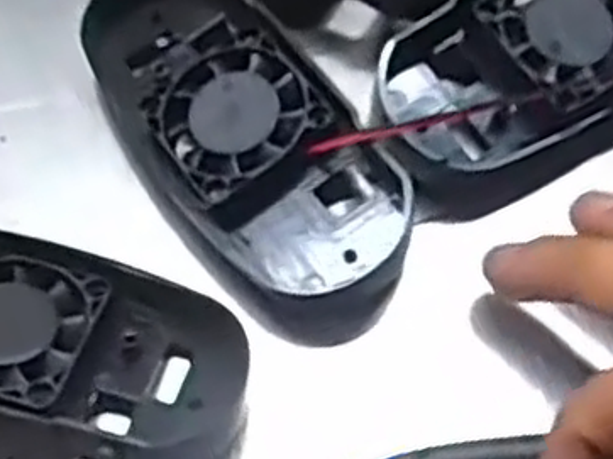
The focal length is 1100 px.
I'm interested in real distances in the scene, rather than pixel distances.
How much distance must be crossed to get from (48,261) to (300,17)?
11.6 centimetres

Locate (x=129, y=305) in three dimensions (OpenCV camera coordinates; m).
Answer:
(-0.042, 0.018, 0.260)

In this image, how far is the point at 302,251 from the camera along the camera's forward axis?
0.277 metres

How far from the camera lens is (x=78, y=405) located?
253 millimetres

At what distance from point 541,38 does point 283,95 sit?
0.072 m

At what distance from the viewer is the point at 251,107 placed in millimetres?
285

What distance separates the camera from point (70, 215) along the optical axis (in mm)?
379

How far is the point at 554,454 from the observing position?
22.7 centimetres

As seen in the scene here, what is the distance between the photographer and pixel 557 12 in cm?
30.1

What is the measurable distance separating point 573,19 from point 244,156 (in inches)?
3.80

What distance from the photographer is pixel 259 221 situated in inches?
11.11

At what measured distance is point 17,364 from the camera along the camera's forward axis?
246 millimetres

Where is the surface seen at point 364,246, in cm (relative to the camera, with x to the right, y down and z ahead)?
(1.5, 0.4, 27.6)

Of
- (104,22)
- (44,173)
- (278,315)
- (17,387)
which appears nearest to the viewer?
(17,387)

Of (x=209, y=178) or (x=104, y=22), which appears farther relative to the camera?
(x=104, y=22)

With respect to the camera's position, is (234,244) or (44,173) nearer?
(234,244)

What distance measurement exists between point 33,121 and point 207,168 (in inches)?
4.56

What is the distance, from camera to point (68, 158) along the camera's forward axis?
378 millimetres

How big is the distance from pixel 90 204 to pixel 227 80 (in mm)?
110

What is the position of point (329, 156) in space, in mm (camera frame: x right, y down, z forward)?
(6, -19, 284)

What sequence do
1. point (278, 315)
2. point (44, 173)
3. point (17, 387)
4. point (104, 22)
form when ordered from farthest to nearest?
point (44, 173), point (104, 22), point (278, 315), point (17, 387)

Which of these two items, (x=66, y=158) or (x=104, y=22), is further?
(x=66, y=158)

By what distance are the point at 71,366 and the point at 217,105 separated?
0.266ft
